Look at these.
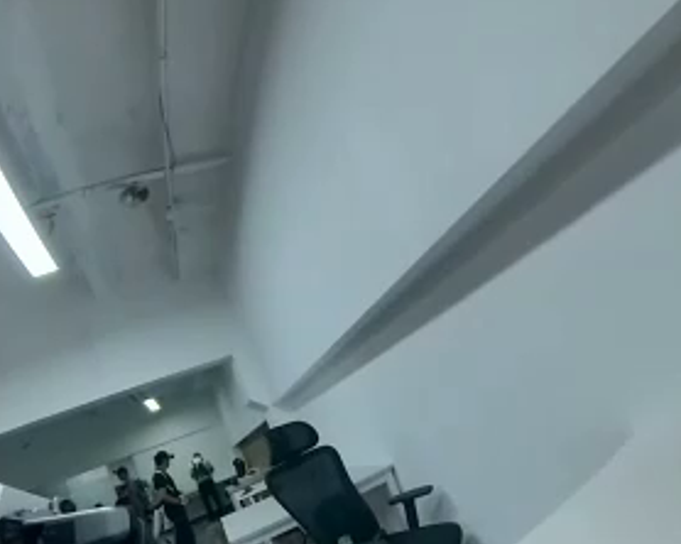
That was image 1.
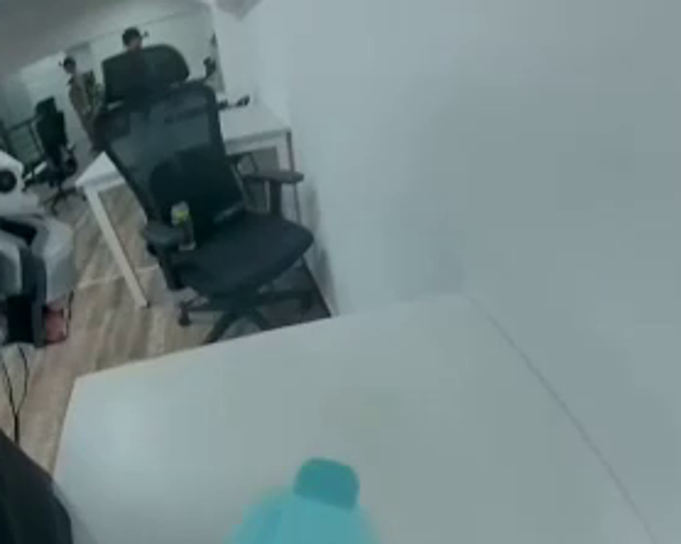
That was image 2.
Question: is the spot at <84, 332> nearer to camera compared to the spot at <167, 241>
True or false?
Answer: false

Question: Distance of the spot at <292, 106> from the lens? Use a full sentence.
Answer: The z-distance from the camera to the spot at <292, 106> is 1.55 m.

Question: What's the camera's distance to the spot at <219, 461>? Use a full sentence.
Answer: The z-distance from the camera to the spot at <219, 461> is 0.34 m.

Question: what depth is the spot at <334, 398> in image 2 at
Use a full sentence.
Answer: The estimated depth of the spot at <334, 398> in image 2 from the camera is 0.40 m.

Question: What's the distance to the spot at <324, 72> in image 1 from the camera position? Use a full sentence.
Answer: The camera is separated from the spot at <324, 72> in image 1 by 1.43 m.

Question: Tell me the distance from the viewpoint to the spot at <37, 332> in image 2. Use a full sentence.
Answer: In camera coordinates, the spot at <37, 332> in image 2 has a depth of 0.21 m.

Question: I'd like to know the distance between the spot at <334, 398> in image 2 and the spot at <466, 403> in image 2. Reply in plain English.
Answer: Straight-line distance, the spot at <334, 398> in image 2 to the spot at <466, 403> in image 2: 0.15 m.

